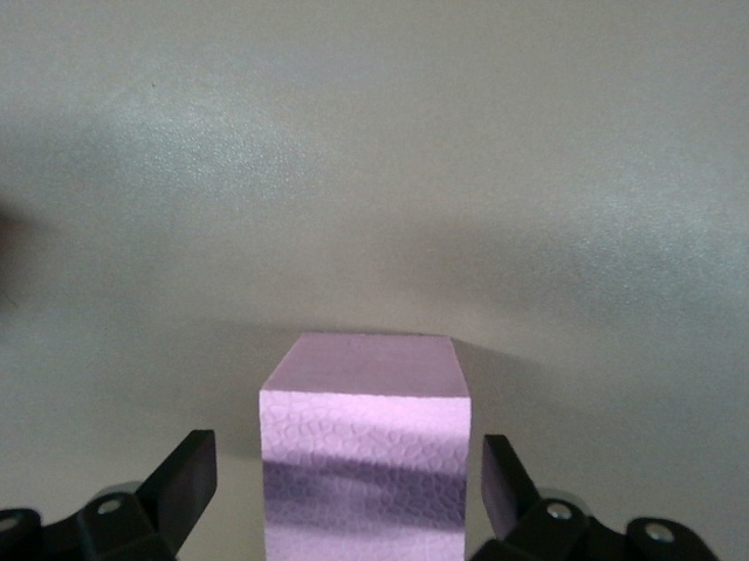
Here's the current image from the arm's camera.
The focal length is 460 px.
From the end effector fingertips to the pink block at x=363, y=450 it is 0.042 m.
